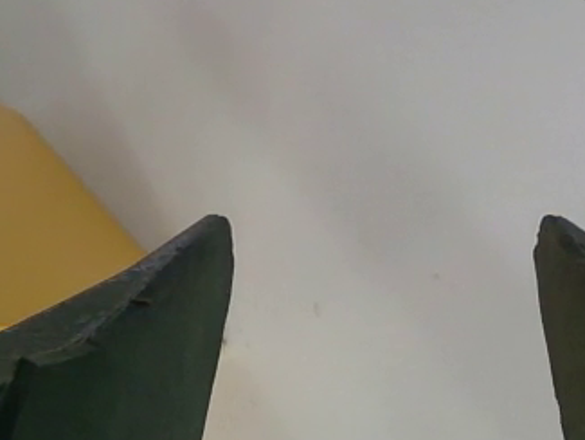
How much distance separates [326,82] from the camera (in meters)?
0.444

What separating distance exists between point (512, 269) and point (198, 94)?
0.237 m

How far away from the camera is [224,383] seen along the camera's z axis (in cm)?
43.0

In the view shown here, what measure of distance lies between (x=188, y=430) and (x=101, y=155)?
39.9cm

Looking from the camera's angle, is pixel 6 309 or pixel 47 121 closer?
pixel 6 309

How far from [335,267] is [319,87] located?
0.116 m

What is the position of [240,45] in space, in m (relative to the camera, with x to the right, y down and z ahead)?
(-0.035, -0.117, 0.475)

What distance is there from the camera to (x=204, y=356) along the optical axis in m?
0.132

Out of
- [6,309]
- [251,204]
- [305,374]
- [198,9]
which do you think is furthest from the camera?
[198,9]

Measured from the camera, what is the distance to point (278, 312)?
0.425 meters

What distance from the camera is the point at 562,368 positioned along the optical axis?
0.414 feet

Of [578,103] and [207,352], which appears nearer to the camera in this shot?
[207,352]

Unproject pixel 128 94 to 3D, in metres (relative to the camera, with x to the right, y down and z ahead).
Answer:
(-0.113, -0.088, 0.502)

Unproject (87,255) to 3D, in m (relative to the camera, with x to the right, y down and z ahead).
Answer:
(-0.107, 0.018, 0.395)

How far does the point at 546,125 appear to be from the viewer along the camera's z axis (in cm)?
38.4

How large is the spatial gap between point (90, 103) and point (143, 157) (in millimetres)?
64

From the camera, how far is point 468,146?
0.400 metres

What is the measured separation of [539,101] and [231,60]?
0.678 ft

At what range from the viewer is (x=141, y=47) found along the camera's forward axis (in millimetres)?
506

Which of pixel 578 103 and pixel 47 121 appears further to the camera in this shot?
pixel 47 121

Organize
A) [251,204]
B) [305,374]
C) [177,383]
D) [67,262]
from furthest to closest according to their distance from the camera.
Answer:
[251,204] → [305,374] → [67,262] → [177,383]

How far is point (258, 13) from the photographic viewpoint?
0.476 m

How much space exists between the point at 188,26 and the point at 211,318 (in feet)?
1.291
